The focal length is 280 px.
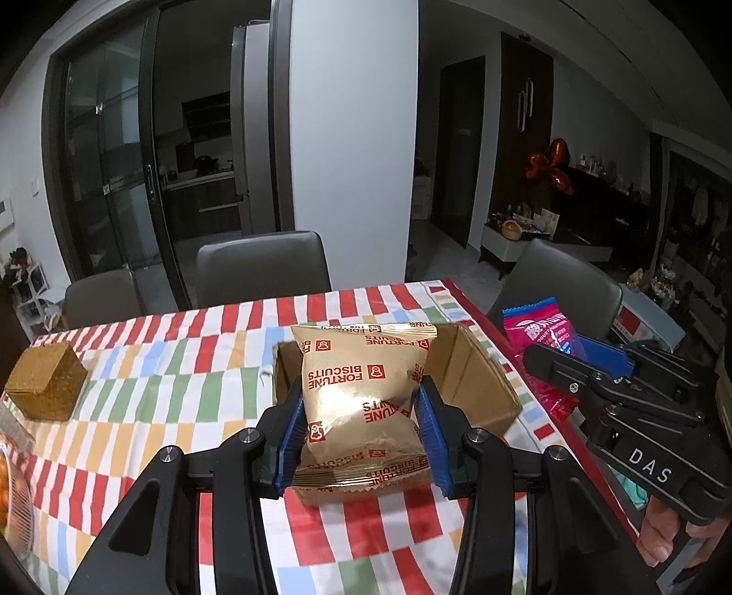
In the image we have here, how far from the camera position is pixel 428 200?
11.020 ft

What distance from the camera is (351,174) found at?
3.980 feet

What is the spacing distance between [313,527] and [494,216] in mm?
2551

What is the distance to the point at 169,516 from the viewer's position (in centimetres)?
4.1

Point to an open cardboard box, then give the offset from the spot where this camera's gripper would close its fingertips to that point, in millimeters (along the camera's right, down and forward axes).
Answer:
[471,380], offset (136, 51, 194)

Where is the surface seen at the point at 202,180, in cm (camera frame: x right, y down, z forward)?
(-180.1, -147.9, 254.9)

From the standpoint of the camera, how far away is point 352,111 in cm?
103.2

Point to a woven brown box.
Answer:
(46, 385)

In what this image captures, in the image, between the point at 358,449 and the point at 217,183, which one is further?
the point at 217,183

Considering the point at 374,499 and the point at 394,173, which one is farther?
the point at 394,173

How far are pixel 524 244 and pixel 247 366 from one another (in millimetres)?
2328

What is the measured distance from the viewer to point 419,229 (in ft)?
10.66

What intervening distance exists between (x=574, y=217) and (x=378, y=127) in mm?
2435

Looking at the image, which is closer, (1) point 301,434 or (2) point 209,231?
(1) point 301,434

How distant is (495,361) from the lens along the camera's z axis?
282mm

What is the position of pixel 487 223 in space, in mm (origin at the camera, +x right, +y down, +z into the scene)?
(1140, -810, 2315)

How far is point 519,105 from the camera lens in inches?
63.95

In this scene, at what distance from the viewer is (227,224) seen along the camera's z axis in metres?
2.95

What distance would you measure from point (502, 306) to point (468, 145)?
2.41 metres
